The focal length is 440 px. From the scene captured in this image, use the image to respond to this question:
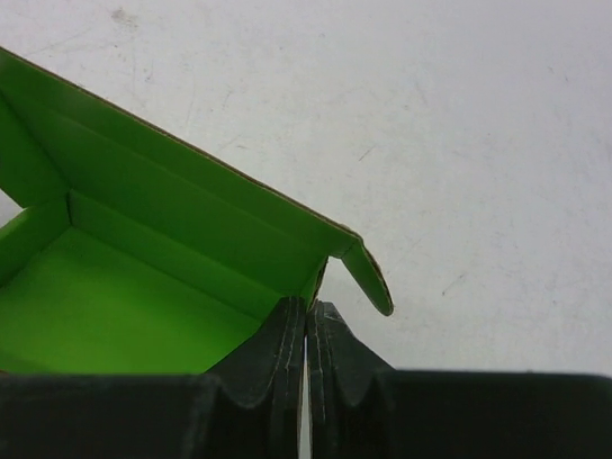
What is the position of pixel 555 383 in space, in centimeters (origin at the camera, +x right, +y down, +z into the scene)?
(1.9, 1.2, 3.3)

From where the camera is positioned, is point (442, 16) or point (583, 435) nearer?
point (583, 435)

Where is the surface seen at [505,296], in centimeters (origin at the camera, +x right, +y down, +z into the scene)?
(12.0, 4.0, 26.3)

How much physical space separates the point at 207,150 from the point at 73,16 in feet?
0.434

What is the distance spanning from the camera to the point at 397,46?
35.4cm

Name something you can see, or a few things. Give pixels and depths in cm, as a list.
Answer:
- paper box [120, 295]: 20.2 cm

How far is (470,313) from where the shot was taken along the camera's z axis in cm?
25.2

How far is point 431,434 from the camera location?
3.0 cm

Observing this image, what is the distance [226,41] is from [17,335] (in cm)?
22.6

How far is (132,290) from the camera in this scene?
20.3cm

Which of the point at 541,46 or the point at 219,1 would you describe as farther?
the point at 541,46

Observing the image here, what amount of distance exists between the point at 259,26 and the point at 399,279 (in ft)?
0.692

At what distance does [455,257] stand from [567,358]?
0.086 metres

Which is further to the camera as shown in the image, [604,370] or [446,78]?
[446,78]

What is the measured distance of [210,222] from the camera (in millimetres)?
156

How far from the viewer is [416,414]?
0.102ft

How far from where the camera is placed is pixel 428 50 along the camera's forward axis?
1.187ft

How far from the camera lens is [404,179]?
11.33 inches
